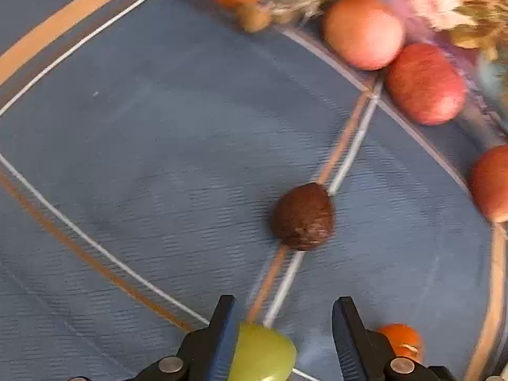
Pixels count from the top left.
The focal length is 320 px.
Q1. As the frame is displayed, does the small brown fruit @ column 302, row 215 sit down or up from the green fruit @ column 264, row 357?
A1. Up.

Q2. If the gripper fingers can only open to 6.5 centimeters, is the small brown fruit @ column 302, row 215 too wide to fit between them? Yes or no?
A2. No.

